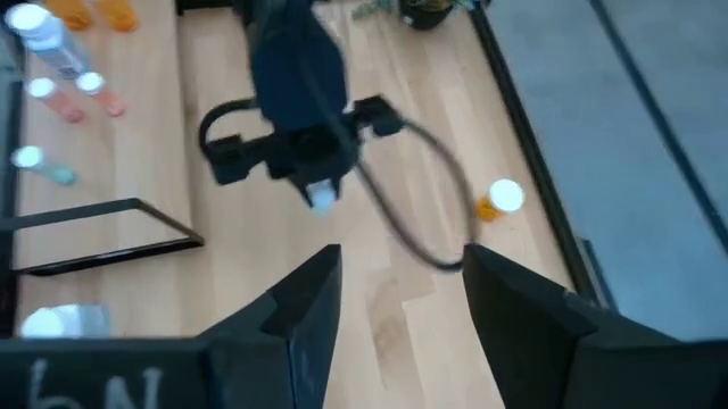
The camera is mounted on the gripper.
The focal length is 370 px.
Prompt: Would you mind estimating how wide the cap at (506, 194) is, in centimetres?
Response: 4.7 cm

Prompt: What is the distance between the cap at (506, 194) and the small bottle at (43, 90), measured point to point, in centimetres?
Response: 58.4 cm

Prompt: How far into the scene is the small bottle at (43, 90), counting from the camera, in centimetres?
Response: 42.8 cm

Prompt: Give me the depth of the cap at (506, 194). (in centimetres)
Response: 48.0 cm

